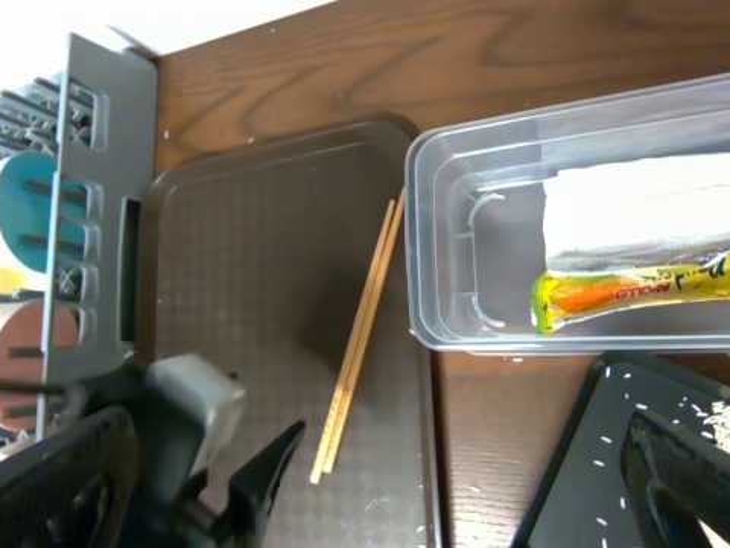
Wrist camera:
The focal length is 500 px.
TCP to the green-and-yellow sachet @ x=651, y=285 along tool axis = 8.1 in
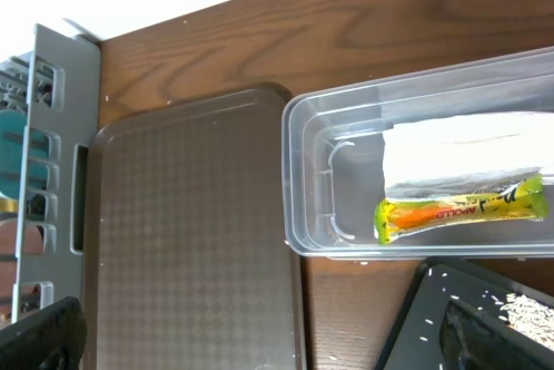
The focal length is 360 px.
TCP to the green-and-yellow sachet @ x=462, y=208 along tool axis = 8.1 in
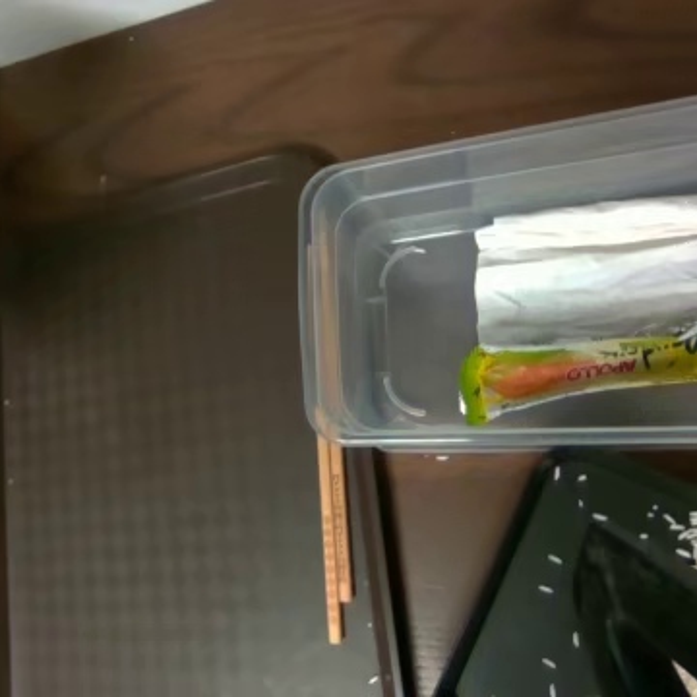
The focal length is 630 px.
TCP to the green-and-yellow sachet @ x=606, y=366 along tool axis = 8.1 in
